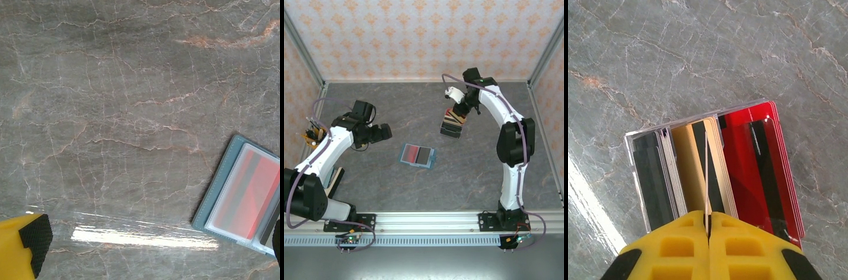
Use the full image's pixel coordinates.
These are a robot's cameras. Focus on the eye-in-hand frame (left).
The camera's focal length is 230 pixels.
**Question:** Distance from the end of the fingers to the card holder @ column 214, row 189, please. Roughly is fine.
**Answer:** About 0.15 meters

